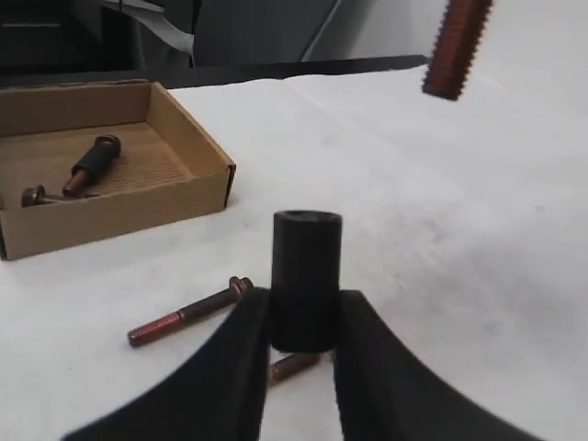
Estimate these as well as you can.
So how long's the black sleeve?
Answer: Roughly 35 millimetres.
How far should the jaws open to grab the black sleeve?
Answer: Roughly 17 millimetres.
What is the true 3D distance from the shallow cardboard box @ (188, 197) to the black sleeve @ (306, 253)?
Answer: Roughly 228 millimetres.
How do the black sleeve and the shallow cardboard box compare, which is closer to the camera?
Answer: The black sleeve.
